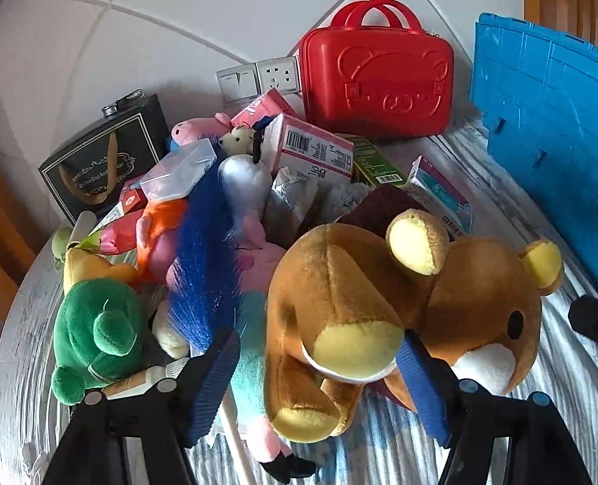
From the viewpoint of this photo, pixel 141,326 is 9 inches away.
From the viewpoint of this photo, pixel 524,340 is 4 inches away.
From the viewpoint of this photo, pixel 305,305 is 4 inches away.
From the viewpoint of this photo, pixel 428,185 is 12 inches away.
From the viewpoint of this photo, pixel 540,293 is 5 inches away.
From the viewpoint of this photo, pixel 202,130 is 15 inches away.
